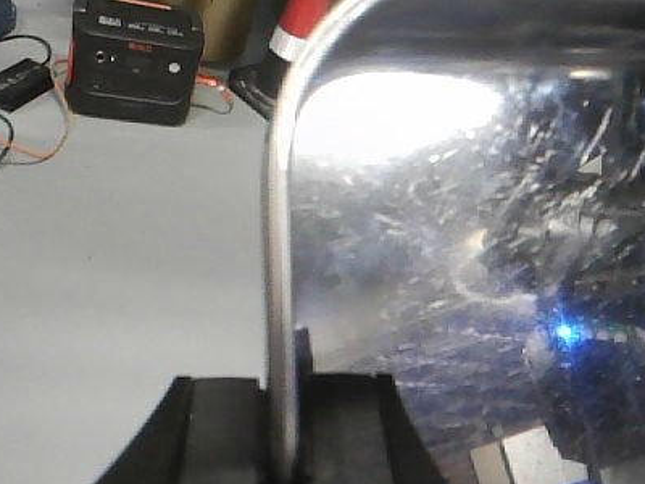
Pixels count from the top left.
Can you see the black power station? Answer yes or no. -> Yes.
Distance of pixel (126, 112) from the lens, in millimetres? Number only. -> 1868
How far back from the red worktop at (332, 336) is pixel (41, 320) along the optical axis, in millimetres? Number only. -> No red worktop in view.
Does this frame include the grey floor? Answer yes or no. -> Yes.
